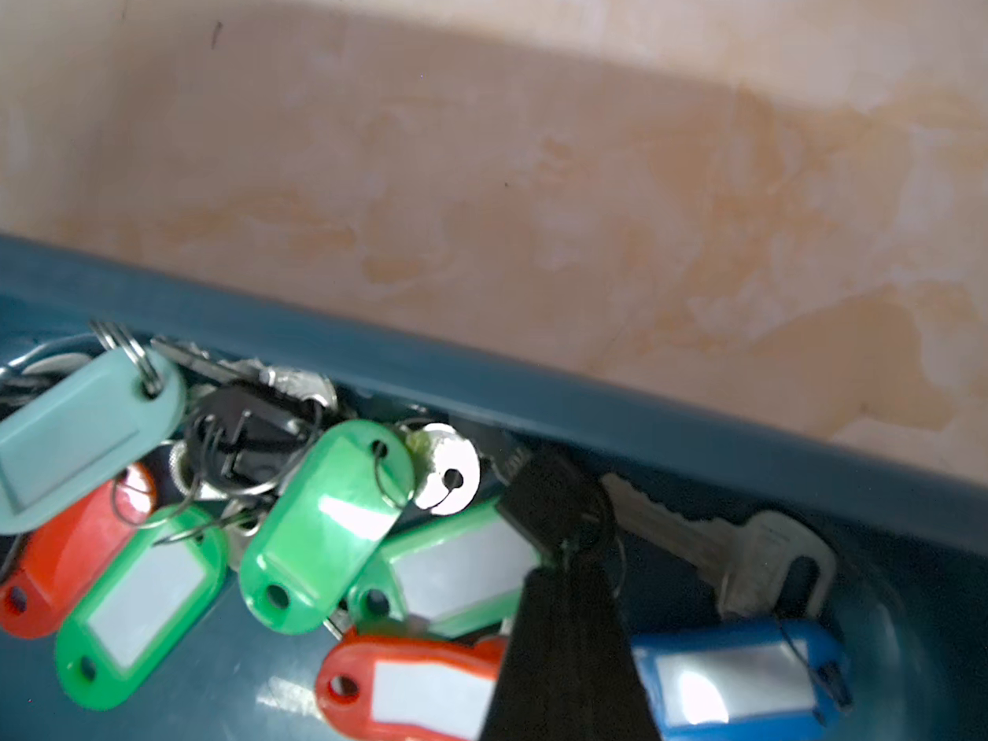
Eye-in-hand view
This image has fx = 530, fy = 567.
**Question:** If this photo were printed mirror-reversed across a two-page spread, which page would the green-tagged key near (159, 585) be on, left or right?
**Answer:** right

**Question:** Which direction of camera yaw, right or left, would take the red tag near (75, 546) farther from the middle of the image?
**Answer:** right

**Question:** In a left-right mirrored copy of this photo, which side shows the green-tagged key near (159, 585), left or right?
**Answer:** right

